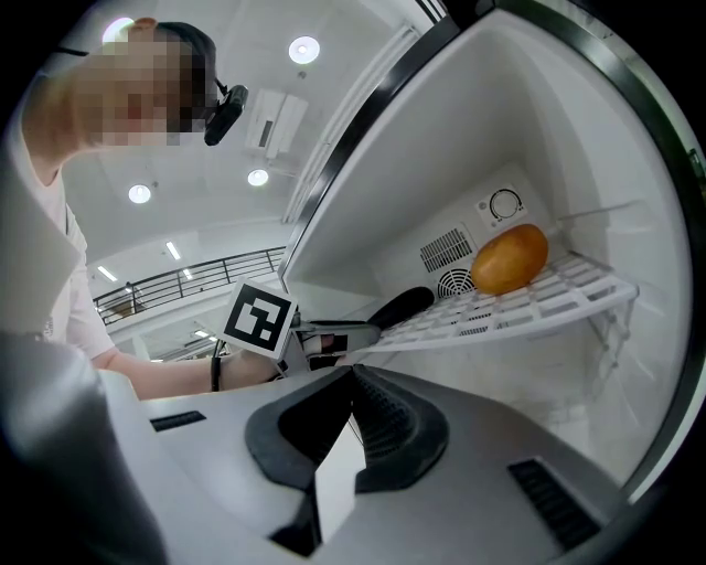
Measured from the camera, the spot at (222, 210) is 366.0 centimeters away.
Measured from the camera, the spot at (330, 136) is 301.7 centimeters away.
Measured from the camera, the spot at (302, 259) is 23.6 centimeters away.
